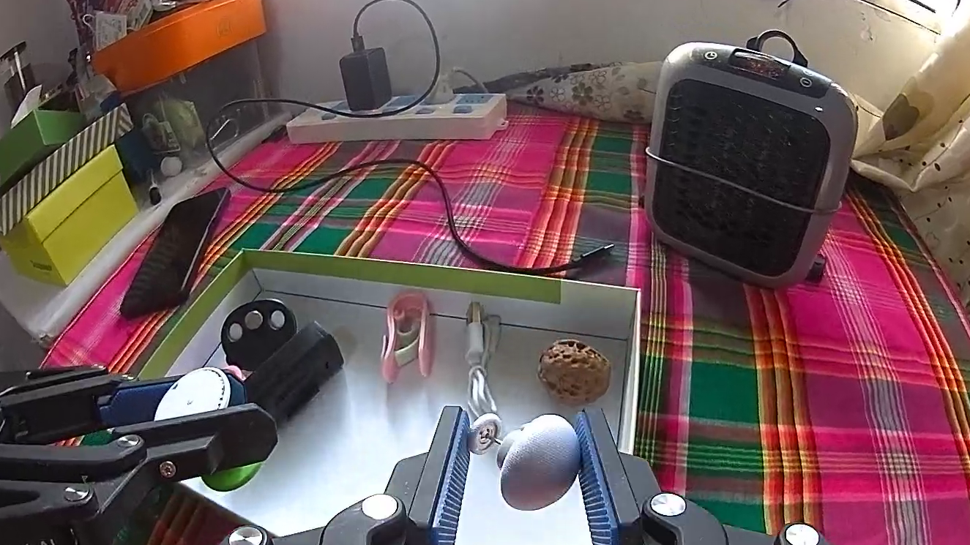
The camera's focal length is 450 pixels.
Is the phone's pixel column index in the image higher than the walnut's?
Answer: no
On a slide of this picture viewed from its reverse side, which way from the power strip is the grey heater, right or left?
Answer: left
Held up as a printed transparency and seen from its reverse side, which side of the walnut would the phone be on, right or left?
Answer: right
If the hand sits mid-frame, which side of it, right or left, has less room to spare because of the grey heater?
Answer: right
